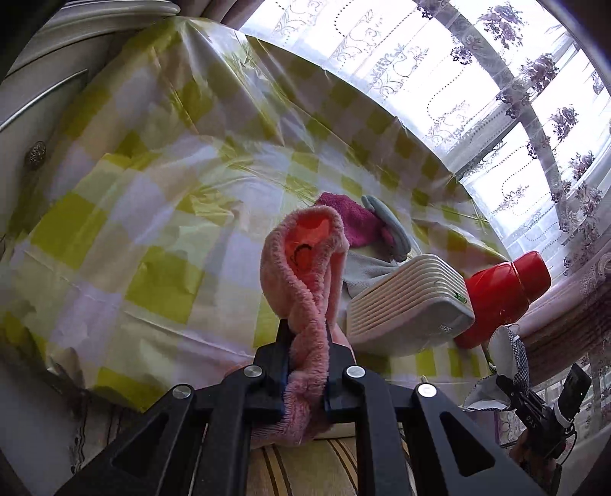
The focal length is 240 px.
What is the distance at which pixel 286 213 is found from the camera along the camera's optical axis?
0.302 m

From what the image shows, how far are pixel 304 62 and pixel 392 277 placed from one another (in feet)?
1.673

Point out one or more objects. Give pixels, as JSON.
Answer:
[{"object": "lace-curtained window", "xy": [458, 76]}, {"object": "fluffy pink cloth", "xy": [305, 267]}]

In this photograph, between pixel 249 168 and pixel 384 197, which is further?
pixel 384 197

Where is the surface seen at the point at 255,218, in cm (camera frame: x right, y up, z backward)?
(-5.3, 5.1, -26.6)

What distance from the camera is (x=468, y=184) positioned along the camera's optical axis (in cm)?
67.4

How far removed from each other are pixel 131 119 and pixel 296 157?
29.9cm

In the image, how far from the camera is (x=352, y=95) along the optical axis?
448 mm

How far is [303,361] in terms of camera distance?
0.087 m

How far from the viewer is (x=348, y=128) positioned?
1.582ft

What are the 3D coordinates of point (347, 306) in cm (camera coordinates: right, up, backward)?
(5.1, -4.9, -25.5)

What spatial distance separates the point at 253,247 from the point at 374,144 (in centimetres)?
44.7

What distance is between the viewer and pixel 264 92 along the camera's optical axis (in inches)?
13.83

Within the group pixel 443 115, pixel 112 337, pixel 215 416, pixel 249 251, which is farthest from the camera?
pixel 443 115

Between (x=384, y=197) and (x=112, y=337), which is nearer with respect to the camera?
(x=112, y=337)

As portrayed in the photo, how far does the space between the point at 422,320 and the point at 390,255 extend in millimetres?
236

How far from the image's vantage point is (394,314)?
0.598 feet

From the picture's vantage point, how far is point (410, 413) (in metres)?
0.060
